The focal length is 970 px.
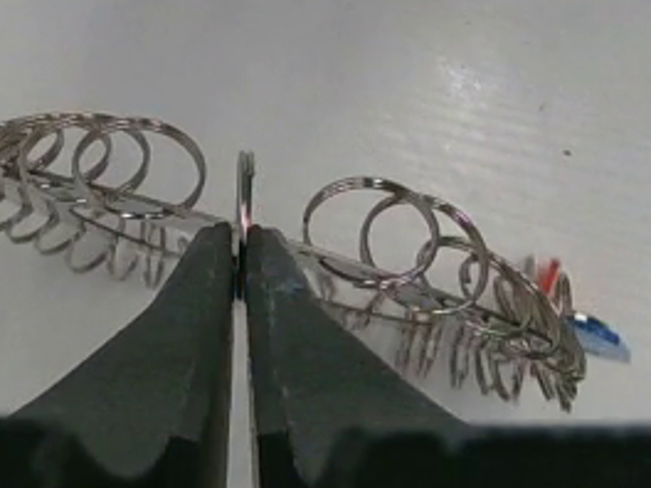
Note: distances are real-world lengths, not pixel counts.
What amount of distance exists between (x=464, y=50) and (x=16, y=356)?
0.564 ft

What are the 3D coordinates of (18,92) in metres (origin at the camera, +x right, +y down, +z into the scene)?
(-0.102, -0.050, 0.313)

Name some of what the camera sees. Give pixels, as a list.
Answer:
- keyring (75, 178)

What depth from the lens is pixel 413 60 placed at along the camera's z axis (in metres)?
0.305

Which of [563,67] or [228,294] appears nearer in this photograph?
[228,294]

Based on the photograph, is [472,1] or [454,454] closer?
[454,454]

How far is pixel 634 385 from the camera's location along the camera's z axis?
294mm

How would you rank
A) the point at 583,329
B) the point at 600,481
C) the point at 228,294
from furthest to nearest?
1. the point at 583,329
2. the point at 228,294
3. the point at 600,481

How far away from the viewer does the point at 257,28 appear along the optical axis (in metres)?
0.310

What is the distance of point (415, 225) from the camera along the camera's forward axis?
0.301 metres

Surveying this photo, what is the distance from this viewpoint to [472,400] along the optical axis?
30.0 centimetres

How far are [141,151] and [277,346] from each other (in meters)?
0.222

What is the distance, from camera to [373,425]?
78 millimetres

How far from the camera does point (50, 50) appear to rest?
1.029ft

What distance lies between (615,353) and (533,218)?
0.149 feet

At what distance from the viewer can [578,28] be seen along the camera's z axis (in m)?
0.302

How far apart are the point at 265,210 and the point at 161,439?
0.232 meters

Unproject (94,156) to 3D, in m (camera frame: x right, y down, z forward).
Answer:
(-0.076, -0.029, 0.312)
